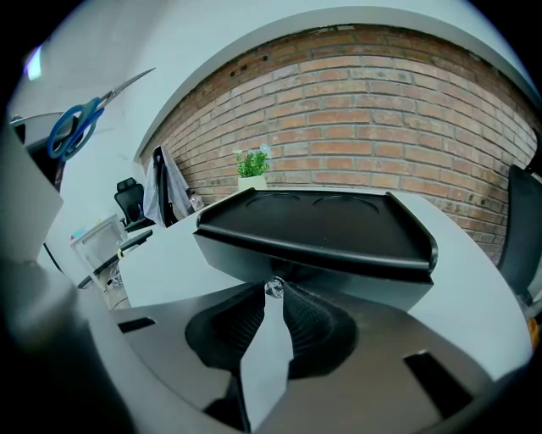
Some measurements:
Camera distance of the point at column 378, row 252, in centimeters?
Around 9.5 cm.

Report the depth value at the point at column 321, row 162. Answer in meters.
The camera is 0.503 m from the point at column 321, row 162.

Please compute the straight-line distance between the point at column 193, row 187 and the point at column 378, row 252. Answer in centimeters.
Looks like 131.0 cm.

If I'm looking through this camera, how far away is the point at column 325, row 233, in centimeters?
Estimated at 11.9 cm.

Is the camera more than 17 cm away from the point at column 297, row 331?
no

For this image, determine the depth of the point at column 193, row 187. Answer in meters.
Around 1.072 m.

